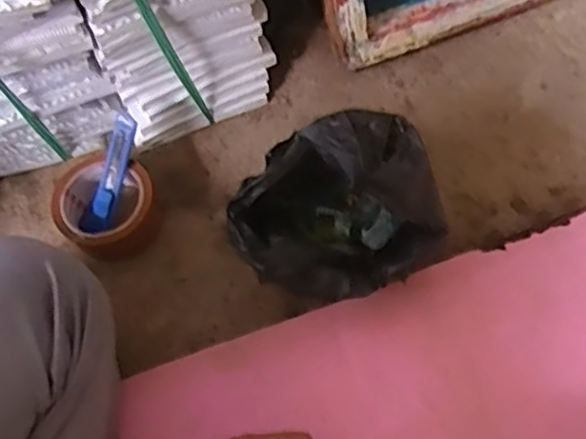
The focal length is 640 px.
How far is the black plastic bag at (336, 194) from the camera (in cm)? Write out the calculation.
Edges: (225, 210), (443, 210)
Actual size ~ 19.4 cm
Size in pixels = 443 - 225 = 218 px
Depth = focal length * actual size / size in pixels = 640 * 19.4 / 218 = 57.0 cm
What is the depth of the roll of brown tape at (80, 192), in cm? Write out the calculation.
Edges: (101, 150), (101, 259)
Actual size ~ 11.0 cm
Size in pixels = 259 - 150 = 109 px
Depth = focal length * actual size / size in pixels = 640 * 11.0 / 109 = 64.6 cm
